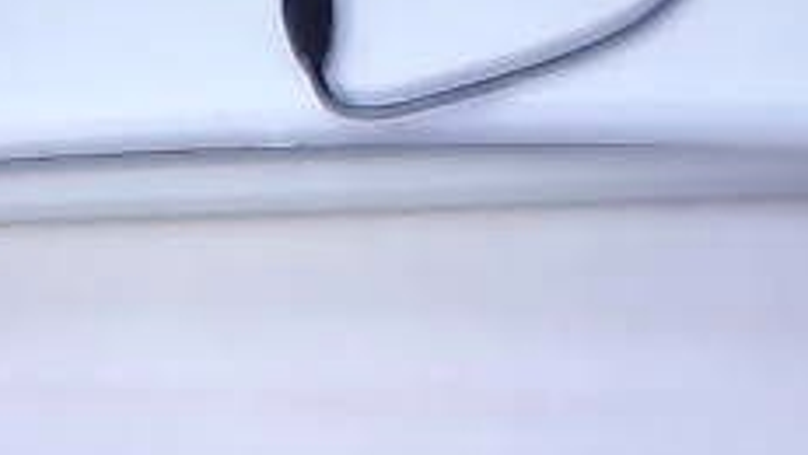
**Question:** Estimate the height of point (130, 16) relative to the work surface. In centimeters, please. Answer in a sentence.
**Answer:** Relative to the work surface, the height of point (130, 16) is 5.6cm.

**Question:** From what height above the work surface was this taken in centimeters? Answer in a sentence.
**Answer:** The lens's height over the work surface is 31.2cm.

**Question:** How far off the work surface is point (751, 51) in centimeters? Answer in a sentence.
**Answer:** Point (751, 51) is 5.8cm above the work surface.

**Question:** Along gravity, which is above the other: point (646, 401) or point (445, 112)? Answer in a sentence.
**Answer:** Of point (646, 401) and point (445, 112), point (445, 112) is higher.

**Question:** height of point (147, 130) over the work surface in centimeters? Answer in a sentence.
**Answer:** Measured up from the work surface, point (147, 130) is at 5.1cm.

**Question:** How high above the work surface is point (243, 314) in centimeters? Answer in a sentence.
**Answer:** Measured up from the work surface, point (243, 314) is at 0.0cm.

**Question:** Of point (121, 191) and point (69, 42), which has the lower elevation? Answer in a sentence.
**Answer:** The one that's lower is point (121, 191).

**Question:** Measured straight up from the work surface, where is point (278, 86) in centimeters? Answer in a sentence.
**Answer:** Relative to the work surface, the height of point (278, 86) is 5.6cm.

